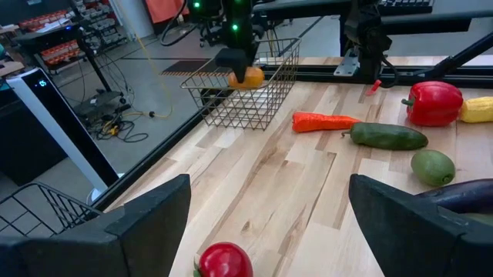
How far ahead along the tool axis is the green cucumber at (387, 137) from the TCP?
about 315 mm
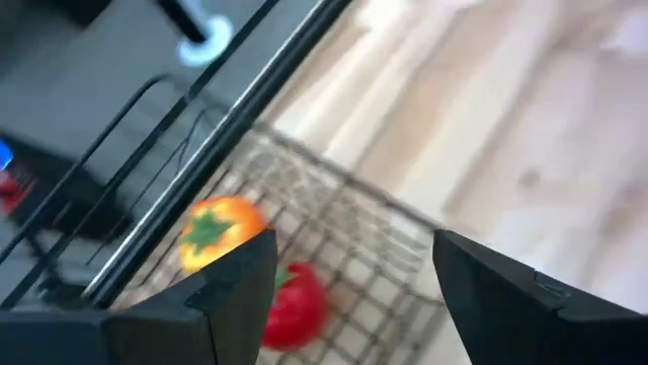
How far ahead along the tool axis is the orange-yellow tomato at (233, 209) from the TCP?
about 165 mm
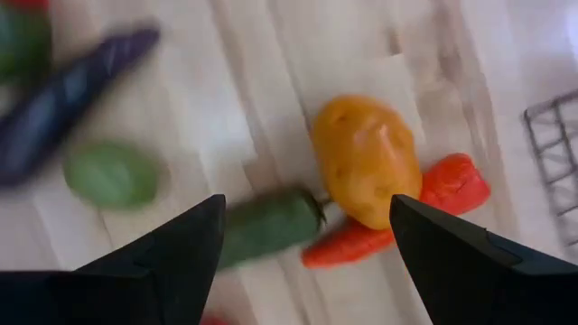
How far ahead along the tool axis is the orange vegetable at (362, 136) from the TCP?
about 78 mm
